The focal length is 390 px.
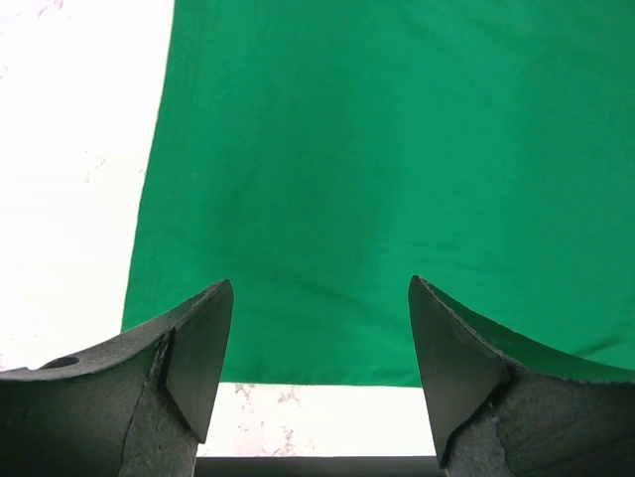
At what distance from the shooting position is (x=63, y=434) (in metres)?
0.06

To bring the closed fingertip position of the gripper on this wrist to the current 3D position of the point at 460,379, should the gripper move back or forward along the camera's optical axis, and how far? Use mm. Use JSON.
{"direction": "back", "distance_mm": 55}

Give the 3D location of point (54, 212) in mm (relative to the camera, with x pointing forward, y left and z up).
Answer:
(259, 182, 19)

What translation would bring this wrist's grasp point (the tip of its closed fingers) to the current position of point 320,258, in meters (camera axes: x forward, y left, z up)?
(0.161, 0.000, 0.004)

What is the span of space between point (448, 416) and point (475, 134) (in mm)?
292

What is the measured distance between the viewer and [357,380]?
12.83 inches

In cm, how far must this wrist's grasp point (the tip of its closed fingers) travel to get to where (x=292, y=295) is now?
16.0

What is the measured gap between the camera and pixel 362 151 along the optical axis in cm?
31.3

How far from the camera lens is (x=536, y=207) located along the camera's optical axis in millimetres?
362

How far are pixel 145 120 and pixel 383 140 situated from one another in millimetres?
180

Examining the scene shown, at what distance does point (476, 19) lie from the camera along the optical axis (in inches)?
13.08

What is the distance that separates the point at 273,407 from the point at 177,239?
0.499ft

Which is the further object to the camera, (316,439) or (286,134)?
(316,439)

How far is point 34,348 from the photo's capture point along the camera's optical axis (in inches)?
10.31

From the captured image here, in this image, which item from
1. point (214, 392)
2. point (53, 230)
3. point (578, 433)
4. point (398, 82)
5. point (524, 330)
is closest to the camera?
point (578, 433)

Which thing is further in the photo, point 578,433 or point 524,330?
point 524,330

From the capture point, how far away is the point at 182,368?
97 mm

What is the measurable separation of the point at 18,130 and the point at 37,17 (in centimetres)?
7.4

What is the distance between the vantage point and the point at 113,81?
0.865 ft

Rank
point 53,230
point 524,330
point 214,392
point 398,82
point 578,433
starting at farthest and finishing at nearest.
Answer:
point 524,330, point 398,82, point 53,230, point 214,392, point 578,433

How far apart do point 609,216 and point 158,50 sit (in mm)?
434

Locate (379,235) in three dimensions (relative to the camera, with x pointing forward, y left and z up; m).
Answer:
(0.322, -0.047, 0.004)

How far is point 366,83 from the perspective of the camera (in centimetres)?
31.0

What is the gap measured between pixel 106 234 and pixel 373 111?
220 mm

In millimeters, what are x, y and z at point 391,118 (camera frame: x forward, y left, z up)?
(318, -56, 99)

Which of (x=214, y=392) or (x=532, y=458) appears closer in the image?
(x=532, y=458)

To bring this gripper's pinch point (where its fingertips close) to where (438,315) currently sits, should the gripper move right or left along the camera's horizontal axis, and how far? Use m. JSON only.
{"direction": "right", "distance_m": 0.035}
